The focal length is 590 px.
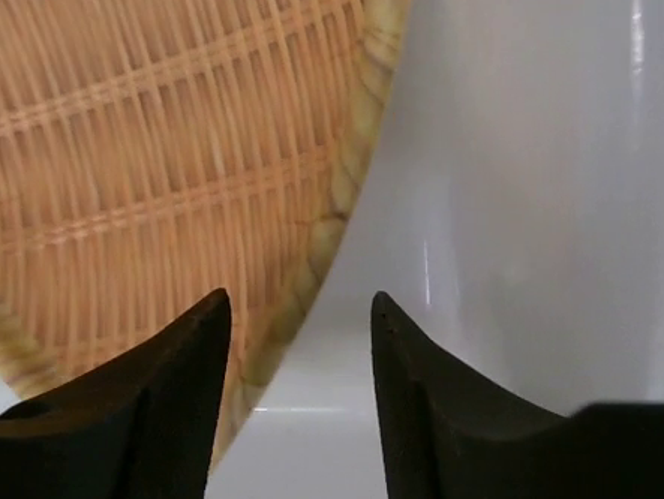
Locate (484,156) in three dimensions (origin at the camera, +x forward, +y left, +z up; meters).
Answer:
(0.185, -0.048, 0.029)

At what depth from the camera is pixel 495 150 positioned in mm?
184

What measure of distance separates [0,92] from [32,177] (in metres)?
0.027

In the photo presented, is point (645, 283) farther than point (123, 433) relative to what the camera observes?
Yes

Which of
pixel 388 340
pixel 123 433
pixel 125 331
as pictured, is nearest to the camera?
pixel 123 433

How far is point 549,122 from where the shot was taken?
0.179 metres

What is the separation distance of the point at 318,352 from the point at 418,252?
0.053 meters

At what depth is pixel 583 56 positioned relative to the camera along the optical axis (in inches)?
6.74

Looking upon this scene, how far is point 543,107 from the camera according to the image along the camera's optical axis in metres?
0.177

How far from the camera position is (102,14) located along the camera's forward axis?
0.159 meters

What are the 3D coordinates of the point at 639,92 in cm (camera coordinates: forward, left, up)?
(17.3, -9.1, 4.7)

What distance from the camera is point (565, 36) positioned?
0.557ft

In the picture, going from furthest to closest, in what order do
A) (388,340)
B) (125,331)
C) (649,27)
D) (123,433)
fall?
1. (125,331)
2. (649,27)
3. (388,340)
4. (123,433)

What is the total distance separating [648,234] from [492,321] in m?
0.057

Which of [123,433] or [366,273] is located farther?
[366,273]

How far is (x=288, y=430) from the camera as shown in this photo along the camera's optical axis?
231mm

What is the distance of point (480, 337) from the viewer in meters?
0.207

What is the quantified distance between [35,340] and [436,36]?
0.160 meters

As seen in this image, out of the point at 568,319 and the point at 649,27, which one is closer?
the point at 649,27

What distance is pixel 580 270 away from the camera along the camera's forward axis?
0.194 metres

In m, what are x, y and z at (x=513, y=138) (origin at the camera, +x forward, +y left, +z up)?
(0.182, -0.056, 0.034)

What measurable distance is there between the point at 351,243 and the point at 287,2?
8.1cm

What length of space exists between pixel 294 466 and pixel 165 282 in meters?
0.102
